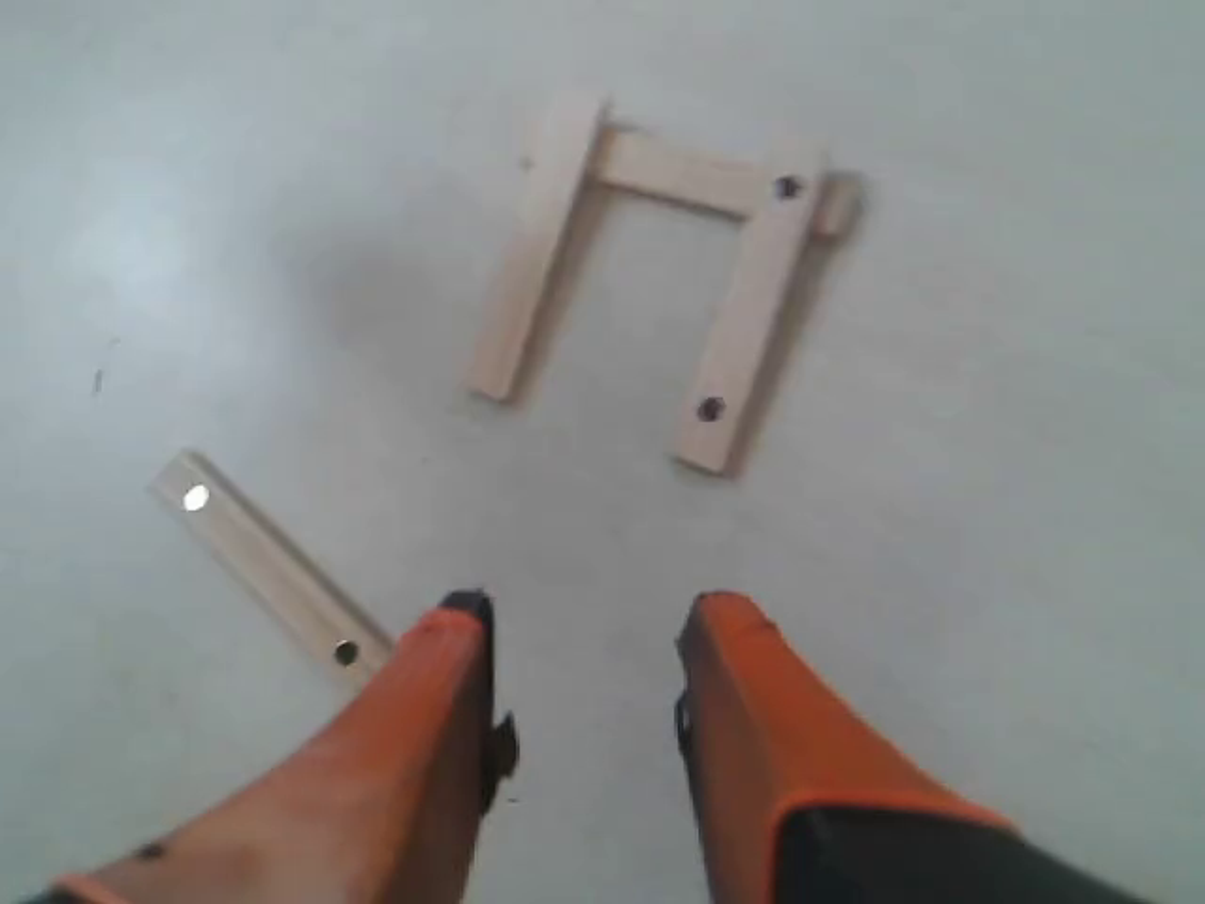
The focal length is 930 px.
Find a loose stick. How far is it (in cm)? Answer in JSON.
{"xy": [266, 565], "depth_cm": 30.4}
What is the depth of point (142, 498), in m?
0.322
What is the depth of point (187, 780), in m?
0.296
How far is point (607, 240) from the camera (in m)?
0.310
